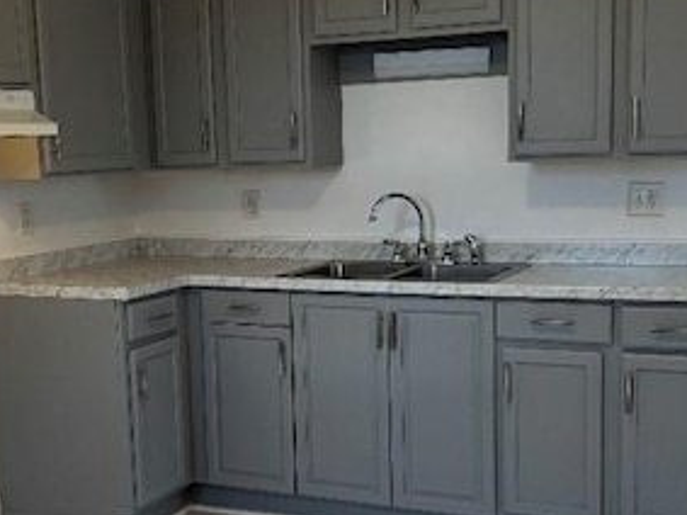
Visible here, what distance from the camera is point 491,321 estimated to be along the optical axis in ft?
12.5

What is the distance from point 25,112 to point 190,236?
4.26 ft

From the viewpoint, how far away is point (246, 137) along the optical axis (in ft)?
14.6

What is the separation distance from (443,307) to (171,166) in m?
1.36

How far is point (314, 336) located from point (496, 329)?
0.67 metres

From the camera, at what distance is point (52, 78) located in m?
4.03

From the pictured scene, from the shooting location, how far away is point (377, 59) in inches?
177

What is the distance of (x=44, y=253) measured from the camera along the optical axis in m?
4.38

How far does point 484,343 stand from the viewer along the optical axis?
3.83 metres

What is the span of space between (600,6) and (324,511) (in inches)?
79.7

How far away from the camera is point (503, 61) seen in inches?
170

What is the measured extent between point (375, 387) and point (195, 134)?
1.28 metres

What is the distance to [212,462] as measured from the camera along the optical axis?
14.1ft

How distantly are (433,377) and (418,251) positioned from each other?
2.33ft

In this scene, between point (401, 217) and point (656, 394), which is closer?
point (656, 394)

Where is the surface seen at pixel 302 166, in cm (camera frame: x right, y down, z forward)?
(-16, -35, 445)

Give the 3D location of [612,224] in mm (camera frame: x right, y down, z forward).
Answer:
(973, -116, 4214)

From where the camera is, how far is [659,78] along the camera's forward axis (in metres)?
3.84

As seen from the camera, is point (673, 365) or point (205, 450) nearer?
point (673, 365)

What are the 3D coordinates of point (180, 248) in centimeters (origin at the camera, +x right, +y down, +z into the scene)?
(-70, -4, 492)
